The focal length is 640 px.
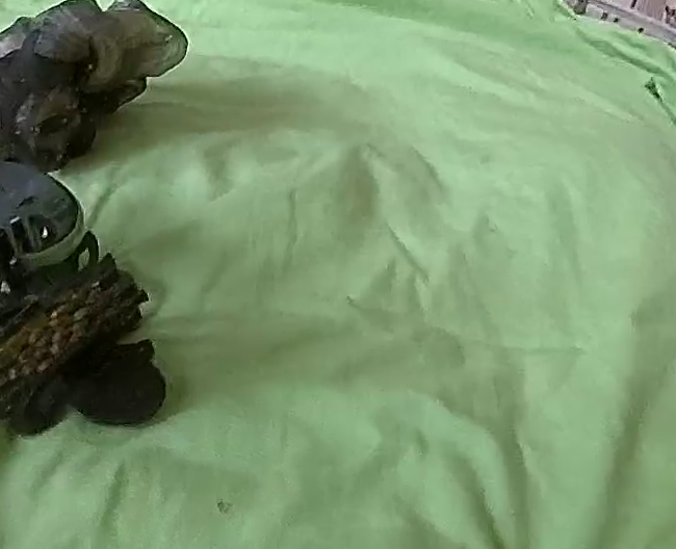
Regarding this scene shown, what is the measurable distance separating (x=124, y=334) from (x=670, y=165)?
236 mm

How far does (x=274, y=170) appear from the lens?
0.702 ft

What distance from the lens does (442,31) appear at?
0.344 meters

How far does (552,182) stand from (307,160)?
0.289 feet

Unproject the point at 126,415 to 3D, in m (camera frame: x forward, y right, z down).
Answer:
(0.122, -0.043, 0.028)

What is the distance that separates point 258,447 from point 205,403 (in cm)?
1.6

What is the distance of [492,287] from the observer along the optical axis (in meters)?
0.171

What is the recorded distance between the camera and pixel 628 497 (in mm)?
118

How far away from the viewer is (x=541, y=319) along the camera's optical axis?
16.2cm

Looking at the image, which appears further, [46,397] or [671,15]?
[671,15]

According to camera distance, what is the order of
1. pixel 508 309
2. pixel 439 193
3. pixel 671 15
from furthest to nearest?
pixel 671 15, pixel 439 193, pixel 508 309

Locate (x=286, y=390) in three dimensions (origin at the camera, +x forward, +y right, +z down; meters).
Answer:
(0.132, -0.011, 0.024)

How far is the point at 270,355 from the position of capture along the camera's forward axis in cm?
14.0

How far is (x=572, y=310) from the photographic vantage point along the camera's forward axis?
16.7 cm

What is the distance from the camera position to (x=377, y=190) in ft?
0.685

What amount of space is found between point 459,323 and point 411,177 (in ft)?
0.256

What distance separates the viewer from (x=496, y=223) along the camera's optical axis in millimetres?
200

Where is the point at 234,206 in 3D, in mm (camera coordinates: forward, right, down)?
(192, -31, -21)

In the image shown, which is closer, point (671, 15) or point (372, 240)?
point (372, 240)

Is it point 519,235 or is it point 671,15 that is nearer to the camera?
point 519,235

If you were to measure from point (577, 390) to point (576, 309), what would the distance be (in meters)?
0.033

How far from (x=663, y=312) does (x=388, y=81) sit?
0.573 feet

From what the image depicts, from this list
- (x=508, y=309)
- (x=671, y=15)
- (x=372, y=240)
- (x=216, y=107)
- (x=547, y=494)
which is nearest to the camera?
(x=547, y=494)
